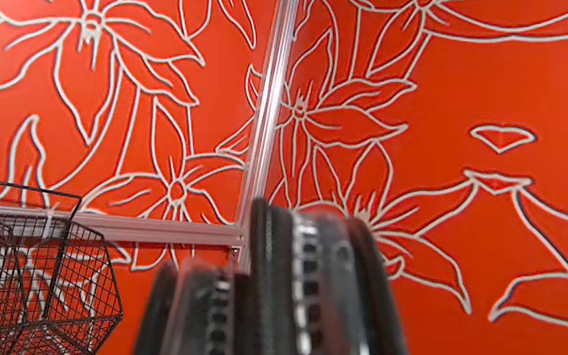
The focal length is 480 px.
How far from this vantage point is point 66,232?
2.110 feet

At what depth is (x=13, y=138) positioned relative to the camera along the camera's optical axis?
0.59 m

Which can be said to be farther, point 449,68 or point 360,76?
point 360,76

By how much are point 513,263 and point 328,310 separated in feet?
2.31

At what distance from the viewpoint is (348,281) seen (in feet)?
0.26

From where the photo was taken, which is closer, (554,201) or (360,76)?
(554,201)

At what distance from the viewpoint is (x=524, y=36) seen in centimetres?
72.3

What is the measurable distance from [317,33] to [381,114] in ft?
0.72

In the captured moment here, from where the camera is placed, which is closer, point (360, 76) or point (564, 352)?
point (564, 352)

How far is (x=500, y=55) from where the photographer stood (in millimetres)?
739

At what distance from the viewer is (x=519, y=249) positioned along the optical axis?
0.70m

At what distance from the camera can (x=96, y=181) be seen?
70.2cm

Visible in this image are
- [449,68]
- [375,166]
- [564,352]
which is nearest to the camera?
[564,352]

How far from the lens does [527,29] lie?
72.0 cm

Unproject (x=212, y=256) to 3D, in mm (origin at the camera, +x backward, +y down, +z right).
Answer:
(-918, 131, -136)

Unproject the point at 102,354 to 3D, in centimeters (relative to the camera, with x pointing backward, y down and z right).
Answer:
(-76.5, 25.0, -28.2)

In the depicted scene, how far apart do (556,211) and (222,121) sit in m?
0.55

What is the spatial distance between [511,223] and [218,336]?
0.71 m

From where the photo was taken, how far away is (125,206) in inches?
29.62

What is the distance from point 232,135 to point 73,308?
393mm

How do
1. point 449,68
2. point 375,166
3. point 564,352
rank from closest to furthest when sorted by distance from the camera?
point 564,352 → point 449,68 → point 375,166

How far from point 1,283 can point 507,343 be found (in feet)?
2.19

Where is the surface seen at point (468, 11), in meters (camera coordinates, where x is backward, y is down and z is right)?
(-0.774, -0.258, 0.299)
